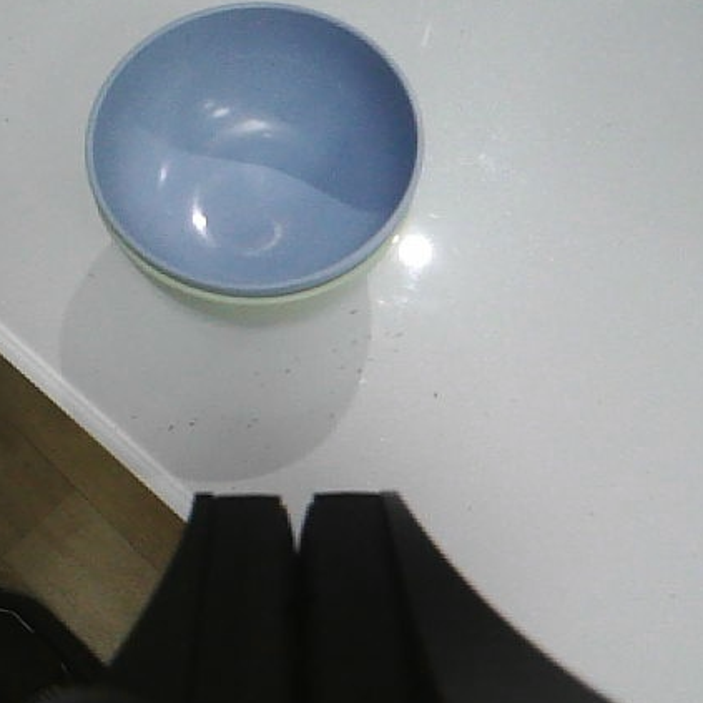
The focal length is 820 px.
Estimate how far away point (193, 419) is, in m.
0.355
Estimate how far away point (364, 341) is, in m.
0.371
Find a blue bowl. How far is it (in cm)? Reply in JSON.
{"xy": [256, 138], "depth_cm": 38.7}
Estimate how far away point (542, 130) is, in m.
0.423
